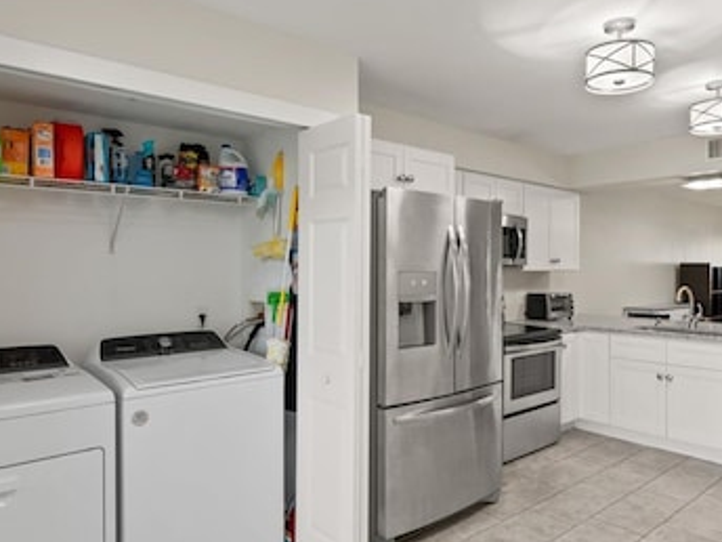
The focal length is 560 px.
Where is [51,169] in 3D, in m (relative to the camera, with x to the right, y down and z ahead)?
(-1.26, -0.41, 2.52)

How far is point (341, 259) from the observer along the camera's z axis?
241cm

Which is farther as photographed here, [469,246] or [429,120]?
[429,120]

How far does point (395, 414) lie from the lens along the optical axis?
8.97ft

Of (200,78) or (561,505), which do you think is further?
(561,505)

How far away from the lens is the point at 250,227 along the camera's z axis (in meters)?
3.20

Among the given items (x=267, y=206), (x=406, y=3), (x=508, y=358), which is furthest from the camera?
(x=508, y=358)

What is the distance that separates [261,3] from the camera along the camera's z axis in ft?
8.08

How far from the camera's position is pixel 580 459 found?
3802 mm

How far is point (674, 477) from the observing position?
3.39 m

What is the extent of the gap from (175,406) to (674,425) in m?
3.41

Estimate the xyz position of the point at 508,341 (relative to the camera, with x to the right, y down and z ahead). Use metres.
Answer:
(1.03, 0.49, 3.75)

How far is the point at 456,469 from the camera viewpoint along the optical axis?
292 centimetres

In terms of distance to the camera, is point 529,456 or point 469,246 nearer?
point 469,246

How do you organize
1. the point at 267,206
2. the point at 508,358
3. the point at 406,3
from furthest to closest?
the point at 508,358 > the point at 267,206 > the point at 406,3

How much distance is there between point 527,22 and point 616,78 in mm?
500

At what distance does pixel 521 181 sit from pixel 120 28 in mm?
3459

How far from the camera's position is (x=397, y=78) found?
3.36 m

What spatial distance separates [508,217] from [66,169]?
325 centimetres

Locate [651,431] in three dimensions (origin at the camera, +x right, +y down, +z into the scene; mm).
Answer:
(2185, 1203, 3939)

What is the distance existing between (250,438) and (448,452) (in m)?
1.05

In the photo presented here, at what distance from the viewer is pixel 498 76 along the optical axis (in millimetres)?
3239

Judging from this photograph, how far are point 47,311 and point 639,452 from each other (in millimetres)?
3821
